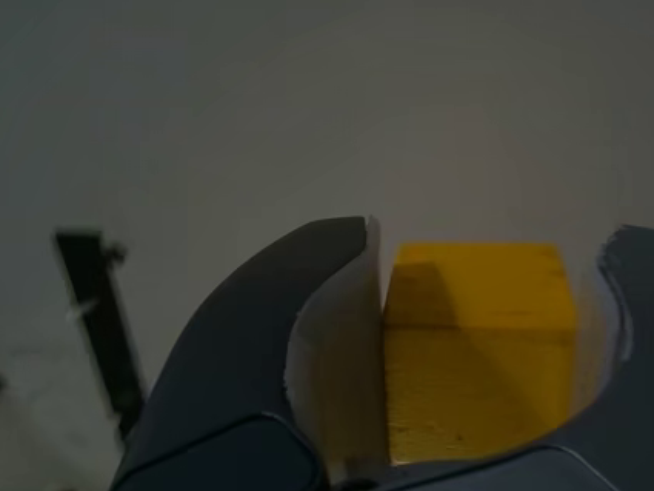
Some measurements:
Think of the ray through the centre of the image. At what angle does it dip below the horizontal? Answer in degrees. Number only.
63

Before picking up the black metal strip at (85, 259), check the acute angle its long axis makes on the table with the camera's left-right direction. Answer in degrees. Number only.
85

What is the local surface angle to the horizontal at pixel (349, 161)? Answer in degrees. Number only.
0

